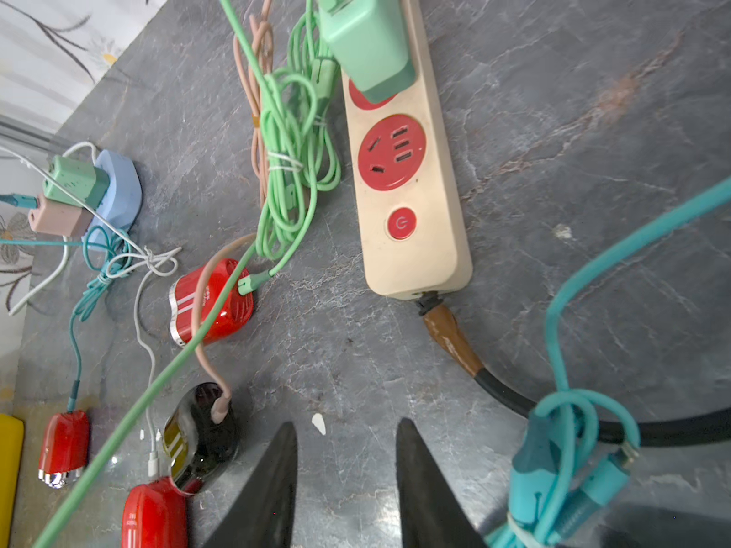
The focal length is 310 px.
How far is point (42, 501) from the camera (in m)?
0.41
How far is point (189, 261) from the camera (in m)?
0.29
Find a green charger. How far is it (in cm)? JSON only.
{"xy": [363, 31], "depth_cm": 12.3}
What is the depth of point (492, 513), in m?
0.14
